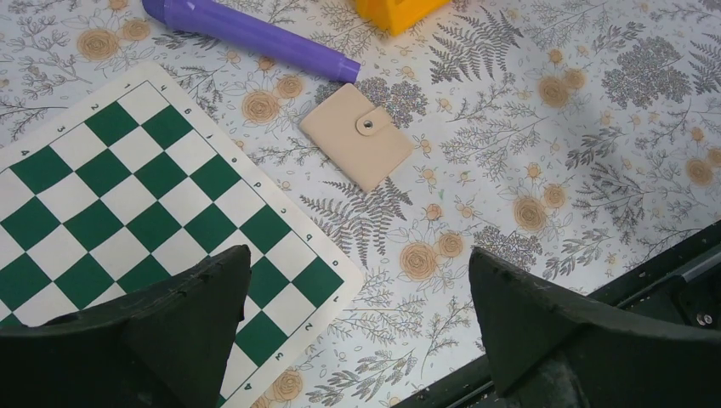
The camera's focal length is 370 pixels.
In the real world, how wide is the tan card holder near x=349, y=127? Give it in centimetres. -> Around 10.4 centimetres across.
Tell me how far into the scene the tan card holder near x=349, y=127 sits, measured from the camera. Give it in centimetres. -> That's 38.6 centimetres.
